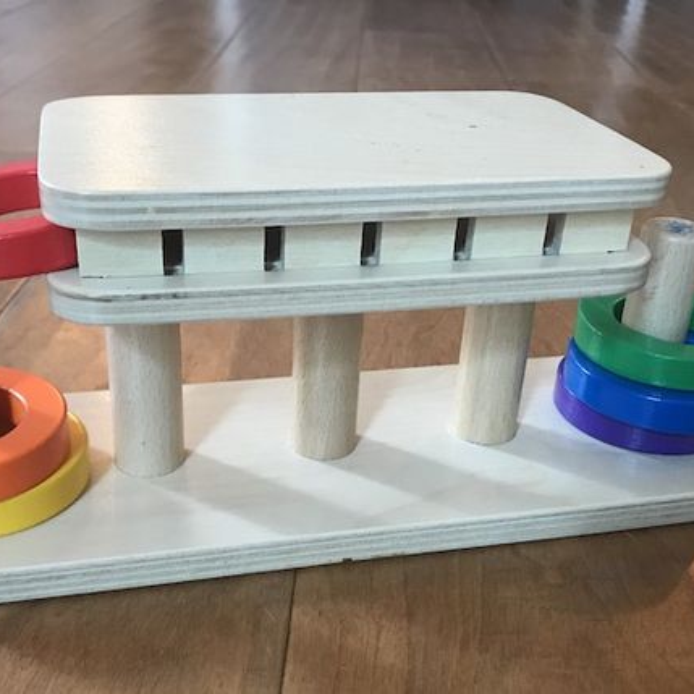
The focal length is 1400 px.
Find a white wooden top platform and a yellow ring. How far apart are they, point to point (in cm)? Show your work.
White wooden top platform: pixel (329, 160), depth ≈ 42.4 cm
Yellow ring: pixel (7, 508), depth ≈ 43.9 cm
Gap across the image ≈ 14.7 cm
Depth gap = 43.9 − 42.4 = 1.5 cm
Total distance = √(gap across the image² + depth gap²) = √(14.7² + 1.5²) = 14.8 cm
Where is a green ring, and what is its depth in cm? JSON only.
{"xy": [677, 358], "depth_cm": 47.7}
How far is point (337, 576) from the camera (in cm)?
44.8
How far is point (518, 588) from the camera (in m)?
0.445
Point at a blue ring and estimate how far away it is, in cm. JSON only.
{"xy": [655, 400], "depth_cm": 48.4}
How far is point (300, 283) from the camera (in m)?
0.414
